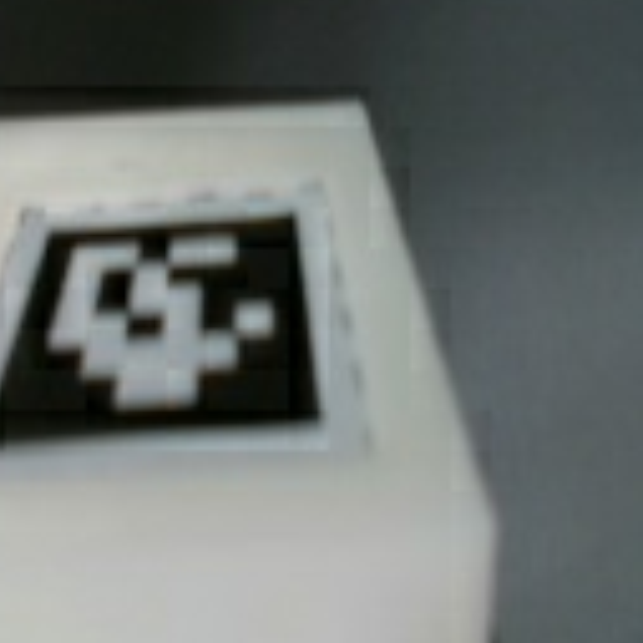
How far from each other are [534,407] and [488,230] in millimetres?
21

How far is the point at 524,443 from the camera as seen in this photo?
143 millimetres

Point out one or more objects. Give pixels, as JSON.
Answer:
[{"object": "tray", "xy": [139, 443]}]

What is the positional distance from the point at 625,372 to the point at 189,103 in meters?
0.078

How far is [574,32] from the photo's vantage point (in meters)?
0.127

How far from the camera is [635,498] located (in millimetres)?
147

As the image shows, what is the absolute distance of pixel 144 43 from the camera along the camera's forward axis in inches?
4.76

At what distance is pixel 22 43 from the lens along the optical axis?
119mm

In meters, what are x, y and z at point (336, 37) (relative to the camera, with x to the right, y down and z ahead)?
(0.002, -0.025, 0.123)

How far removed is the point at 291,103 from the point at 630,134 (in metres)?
0.054

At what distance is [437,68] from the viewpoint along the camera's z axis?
0.126m

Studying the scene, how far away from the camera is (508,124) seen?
0.424 ft

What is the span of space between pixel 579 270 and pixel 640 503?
0.029 metres

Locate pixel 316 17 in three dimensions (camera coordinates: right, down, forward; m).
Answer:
(-0.001, -0.026, 0.122)

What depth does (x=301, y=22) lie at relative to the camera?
0.401 feet
